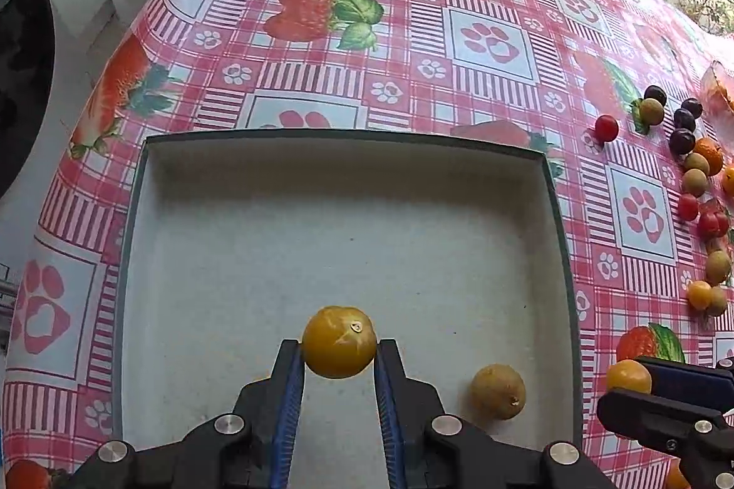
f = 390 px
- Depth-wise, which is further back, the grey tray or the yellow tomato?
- the grey tray
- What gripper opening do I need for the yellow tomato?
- about 0.023 m
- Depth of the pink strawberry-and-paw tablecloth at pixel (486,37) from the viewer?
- about 0.254 m
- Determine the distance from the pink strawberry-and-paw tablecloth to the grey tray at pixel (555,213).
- about 0.164 m
